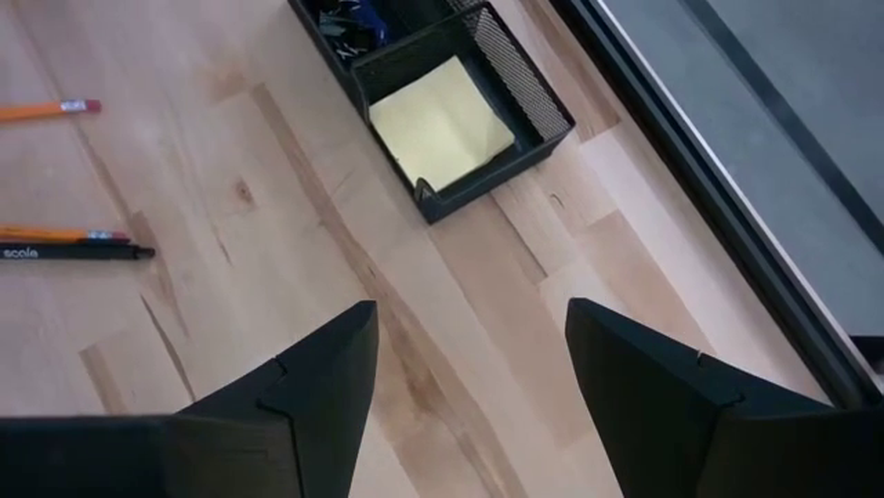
Toward the black organizer at pixel (439, 28), the black pen at pixel (25, 251) must move in the image in this vertical direction: up.
From the camera's view, relative to the black pen at pixel (25, 251), the black organizer at pixel (439, 28) is on the right.
